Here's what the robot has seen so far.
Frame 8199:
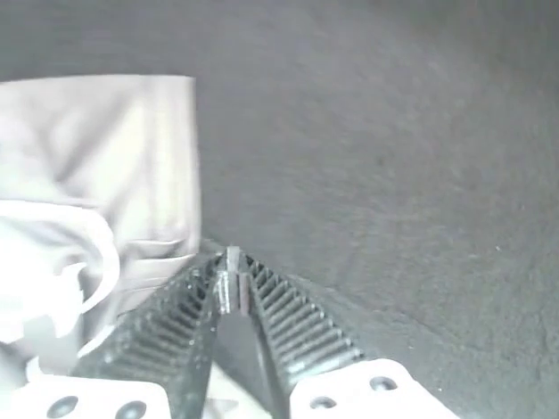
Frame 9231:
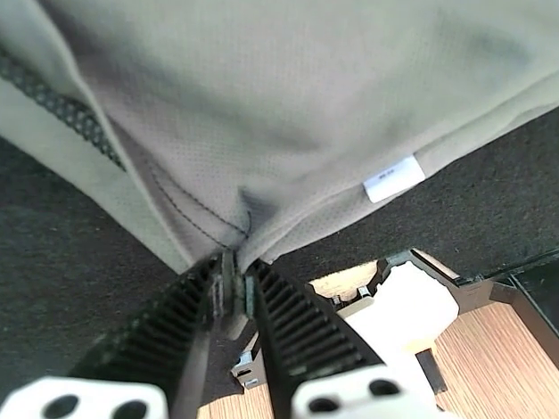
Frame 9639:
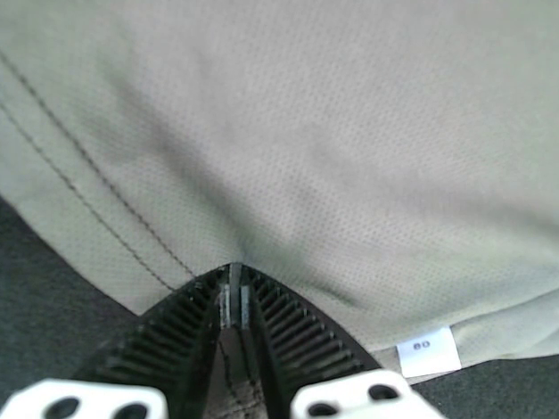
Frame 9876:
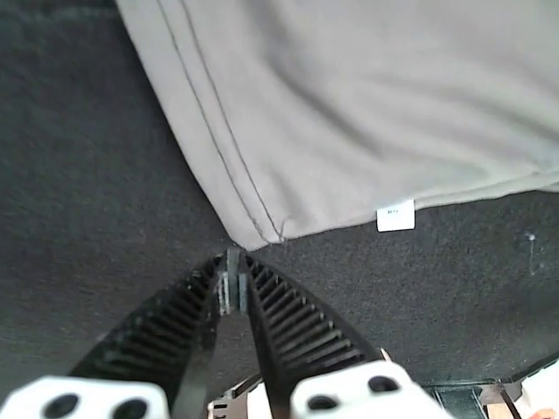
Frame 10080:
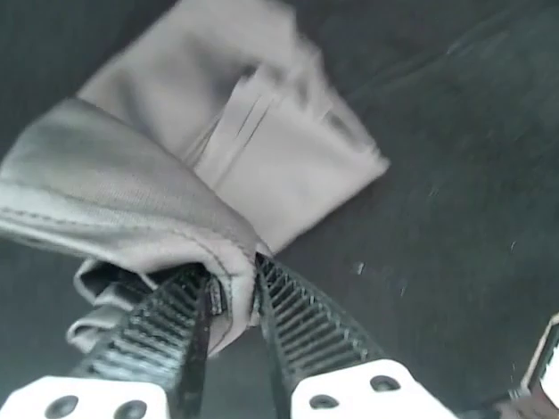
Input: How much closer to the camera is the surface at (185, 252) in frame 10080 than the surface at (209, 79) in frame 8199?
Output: 4.3in
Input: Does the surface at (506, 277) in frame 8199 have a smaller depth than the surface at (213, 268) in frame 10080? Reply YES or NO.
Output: NO
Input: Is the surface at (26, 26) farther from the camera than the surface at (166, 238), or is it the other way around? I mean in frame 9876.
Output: the surface at (166, 238)
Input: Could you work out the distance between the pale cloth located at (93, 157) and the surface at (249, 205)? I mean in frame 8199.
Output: 3.9in
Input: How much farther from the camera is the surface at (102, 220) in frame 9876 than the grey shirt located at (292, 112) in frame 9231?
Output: 2.7in
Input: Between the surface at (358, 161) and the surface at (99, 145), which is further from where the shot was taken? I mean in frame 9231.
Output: the surface at (358, 161)
